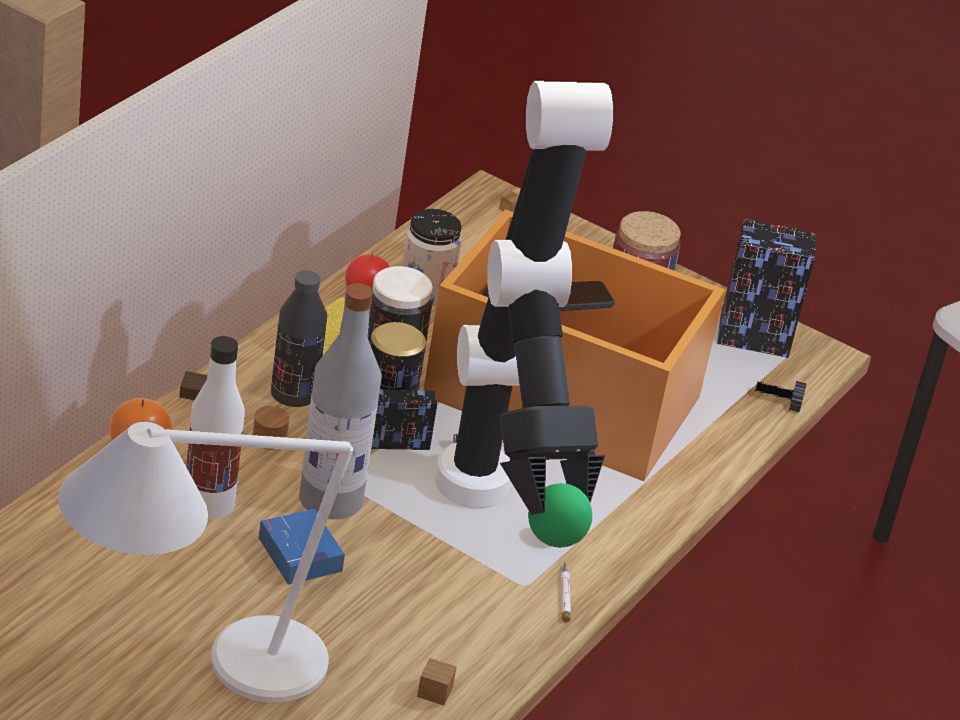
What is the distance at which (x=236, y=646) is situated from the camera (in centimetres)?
279.4

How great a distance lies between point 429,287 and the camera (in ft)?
10.383

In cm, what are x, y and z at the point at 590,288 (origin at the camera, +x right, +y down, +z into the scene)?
(13.7, -8.9, 321.1)

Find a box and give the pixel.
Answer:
[766, 288]

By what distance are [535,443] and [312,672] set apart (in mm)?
373

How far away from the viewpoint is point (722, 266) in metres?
4.939

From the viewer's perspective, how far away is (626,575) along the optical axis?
3.004 m

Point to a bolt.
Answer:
(786, 393)

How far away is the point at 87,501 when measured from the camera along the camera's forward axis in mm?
2516

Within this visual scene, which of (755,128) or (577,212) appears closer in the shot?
(577,212)

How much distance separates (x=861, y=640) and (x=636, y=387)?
121.5 cm

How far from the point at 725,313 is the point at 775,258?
10.9 centimetres

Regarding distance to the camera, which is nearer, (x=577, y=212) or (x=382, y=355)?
(x=382, y=355)

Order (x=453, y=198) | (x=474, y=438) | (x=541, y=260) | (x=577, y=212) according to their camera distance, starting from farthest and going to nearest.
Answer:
(x=577, y=212), (x=453, y=198), (x=474, y=438), (x=541, y=260)

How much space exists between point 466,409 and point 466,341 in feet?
0.318

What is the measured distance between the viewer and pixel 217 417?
289.6cm

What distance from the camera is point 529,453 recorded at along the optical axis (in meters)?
2.647

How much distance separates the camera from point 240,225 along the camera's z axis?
11.198 feet

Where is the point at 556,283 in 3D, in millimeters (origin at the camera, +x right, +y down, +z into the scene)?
(79, -79, 2682)
